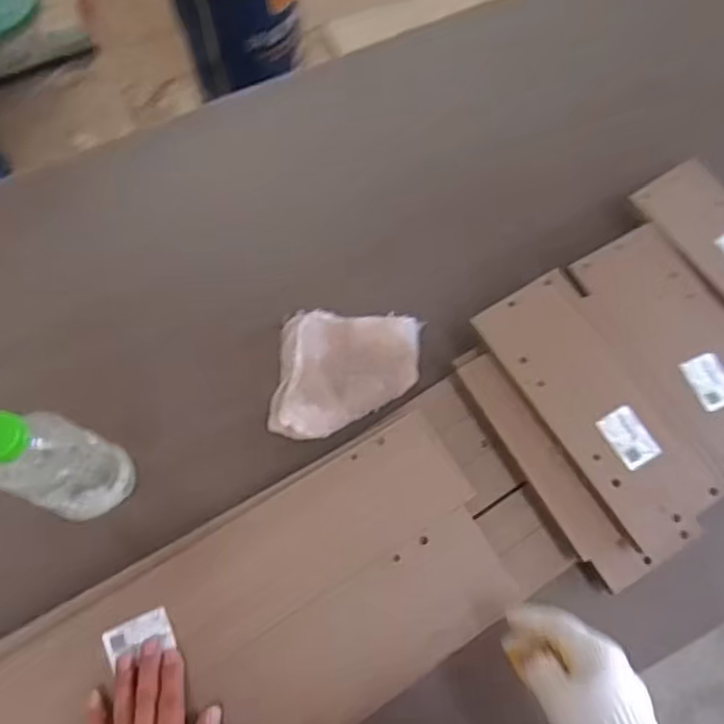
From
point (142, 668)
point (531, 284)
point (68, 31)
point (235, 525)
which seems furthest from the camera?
point (68, 31)

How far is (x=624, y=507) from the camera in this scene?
66.4 centimetres

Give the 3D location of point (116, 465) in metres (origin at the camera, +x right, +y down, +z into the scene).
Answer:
(-0.249, 0.108, 0.694)

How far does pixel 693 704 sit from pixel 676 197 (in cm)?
95.2

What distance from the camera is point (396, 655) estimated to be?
626mm

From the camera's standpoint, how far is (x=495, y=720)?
2.100 ft

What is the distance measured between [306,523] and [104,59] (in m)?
1.471

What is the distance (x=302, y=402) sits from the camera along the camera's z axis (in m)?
0.730

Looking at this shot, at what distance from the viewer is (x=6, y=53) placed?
1618 mm

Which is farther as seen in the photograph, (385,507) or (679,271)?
(679,271)

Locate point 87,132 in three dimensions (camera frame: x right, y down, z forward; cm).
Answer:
(-63.9, -53.0, 163.3)

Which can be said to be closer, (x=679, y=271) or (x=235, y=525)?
(x=235, y=525)

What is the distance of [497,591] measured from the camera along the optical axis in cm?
62.9

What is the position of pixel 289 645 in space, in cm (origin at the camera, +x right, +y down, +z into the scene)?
(-6.8, 27.3, 63.4)

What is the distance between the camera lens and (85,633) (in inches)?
24.35

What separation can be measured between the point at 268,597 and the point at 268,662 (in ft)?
0.197

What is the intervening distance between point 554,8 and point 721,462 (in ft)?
2.047

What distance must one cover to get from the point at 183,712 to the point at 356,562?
7.85 inches

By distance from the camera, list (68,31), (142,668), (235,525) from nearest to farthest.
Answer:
(142,668) → (235,525) → (68,31)

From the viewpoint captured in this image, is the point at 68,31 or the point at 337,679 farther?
the point at 68,31

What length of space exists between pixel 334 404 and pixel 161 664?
0.302 metres

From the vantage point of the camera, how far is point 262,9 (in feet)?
4.330

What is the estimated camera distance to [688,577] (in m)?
0.682
